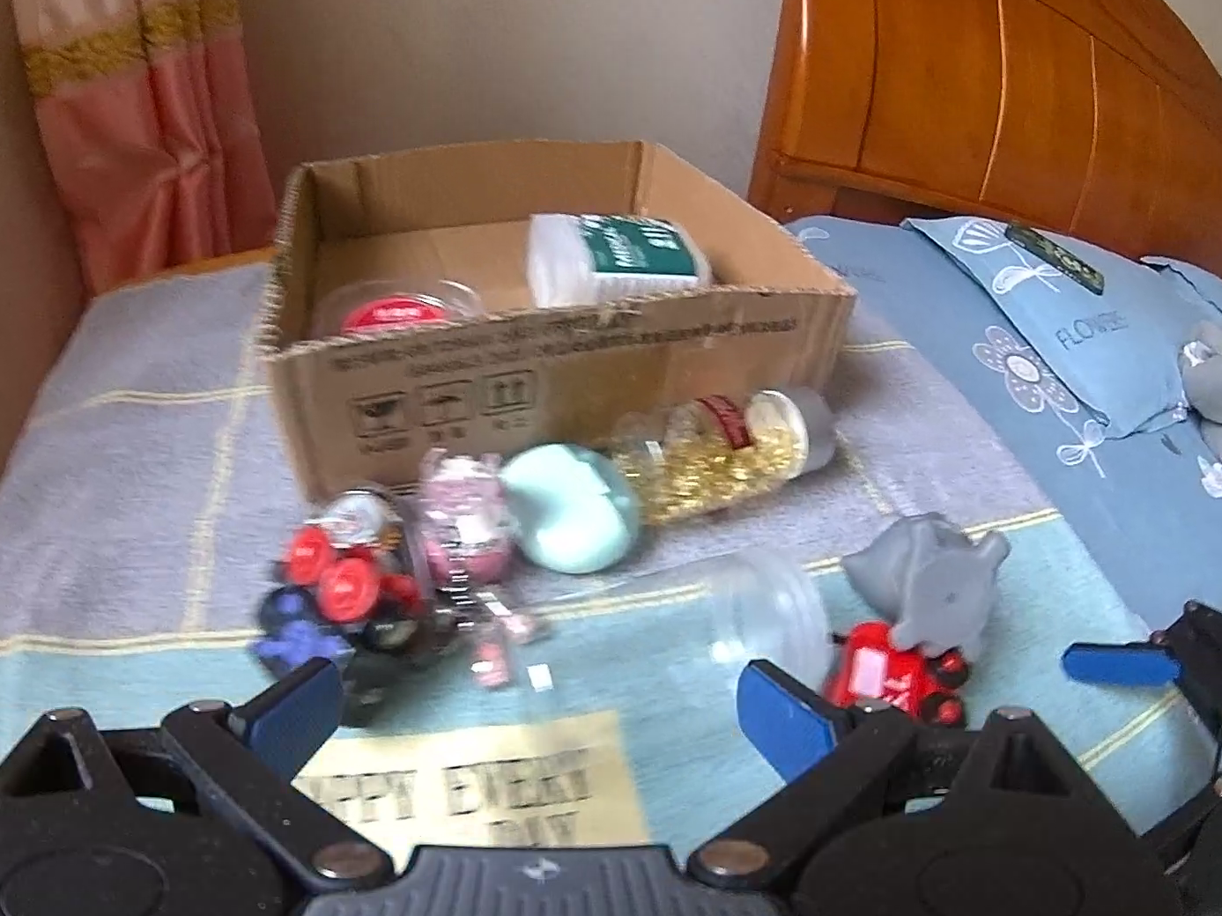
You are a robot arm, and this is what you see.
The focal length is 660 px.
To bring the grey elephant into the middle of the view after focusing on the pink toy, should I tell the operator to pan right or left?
Right.

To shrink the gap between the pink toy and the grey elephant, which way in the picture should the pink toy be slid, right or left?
Right.

